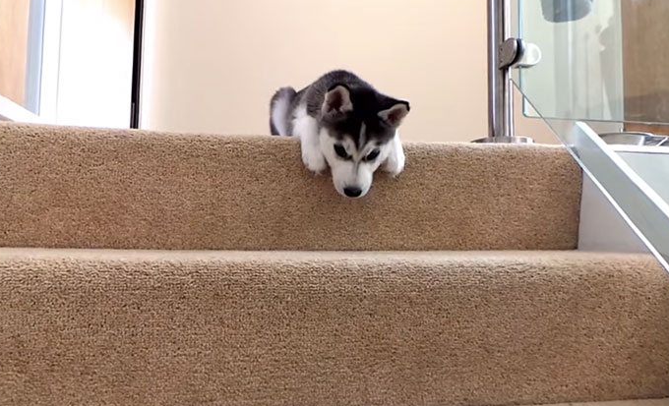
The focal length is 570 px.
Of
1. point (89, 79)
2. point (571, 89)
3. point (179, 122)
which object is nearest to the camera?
point (571, 89)

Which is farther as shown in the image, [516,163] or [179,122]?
[179,122]

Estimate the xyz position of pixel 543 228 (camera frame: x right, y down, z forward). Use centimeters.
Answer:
(52, 6, 141)

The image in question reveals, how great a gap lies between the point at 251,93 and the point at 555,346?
241cm

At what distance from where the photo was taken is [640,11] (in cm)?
154

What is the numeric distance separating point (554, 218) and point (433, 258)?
1.57ft

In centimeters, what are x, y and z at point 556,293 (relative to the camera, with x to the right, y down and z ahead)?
(42, 17, 108)

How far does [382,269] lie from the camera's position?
41.0 inches

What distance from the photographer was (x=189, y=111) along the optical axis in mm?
3123

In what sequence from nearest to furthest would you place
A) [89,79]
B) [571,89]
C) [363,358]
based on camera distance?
[363,358]
[571,89]
[89,79]

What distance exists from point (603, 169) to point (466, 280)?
1.81ft

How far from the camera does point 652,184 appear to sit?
3.96 ft

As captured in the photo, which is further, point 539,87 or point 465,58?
point 465,58

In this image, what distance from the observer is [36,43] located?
77.7 inches

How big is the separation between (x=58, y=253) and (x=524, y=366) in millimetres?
893

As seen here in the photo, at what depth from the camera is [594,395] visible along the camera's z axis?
1.07m

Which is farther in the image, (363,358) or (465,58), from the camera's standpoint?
(465,58)

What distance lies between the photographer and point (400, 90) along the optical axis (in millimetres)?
3204

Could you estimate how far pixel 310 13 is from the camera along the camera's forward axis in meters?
3.18

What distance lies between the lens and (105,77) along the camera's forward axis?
265cm

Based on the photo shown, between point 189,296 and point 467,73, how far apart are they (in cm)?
263

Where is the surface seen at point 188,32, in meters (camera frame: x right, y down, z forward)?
(-0.80, -0.93, 3.11)

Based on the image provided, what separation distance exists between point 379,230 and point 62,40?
154 cm
